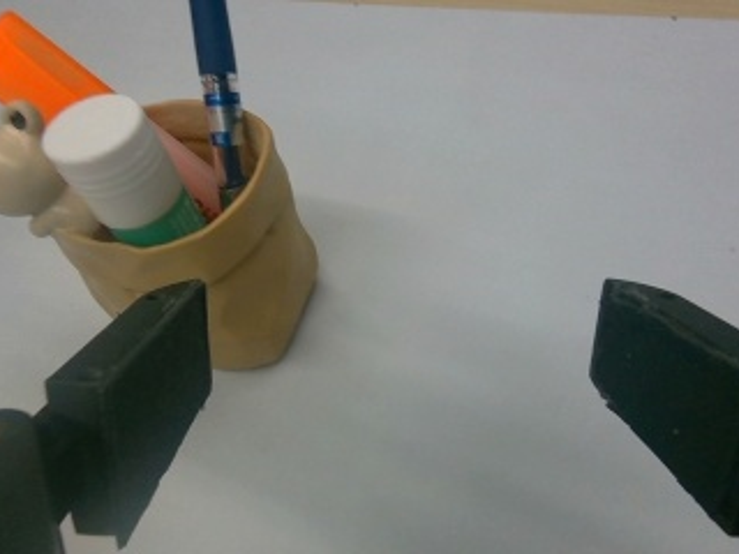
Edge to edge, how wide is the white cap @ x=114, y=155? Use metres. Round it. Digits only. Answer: 0.03
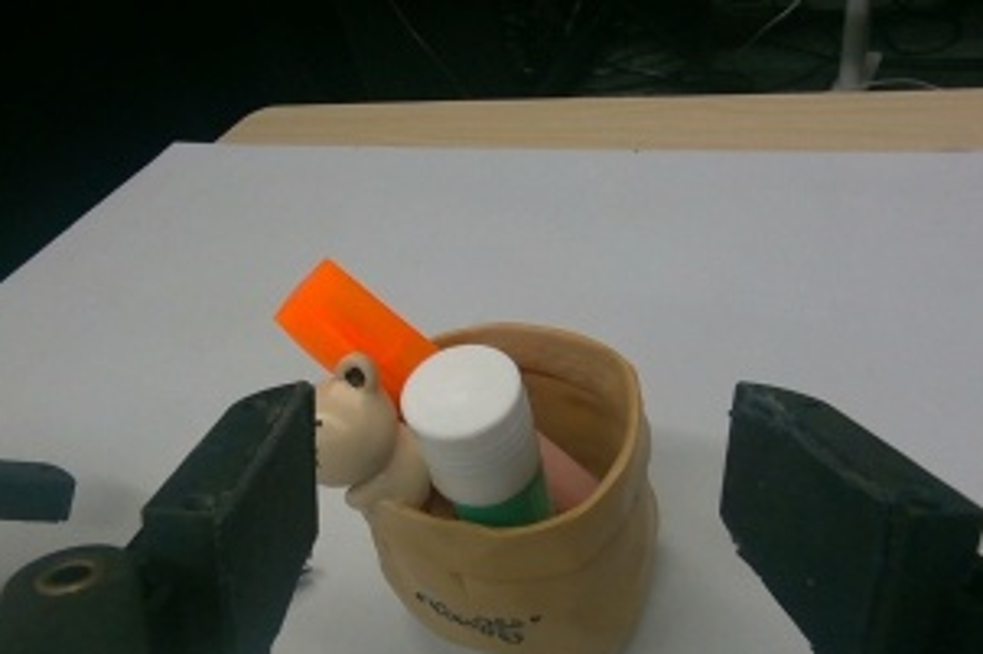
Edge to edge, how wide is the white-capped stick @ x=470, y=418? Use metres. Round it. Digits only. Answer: 0.02
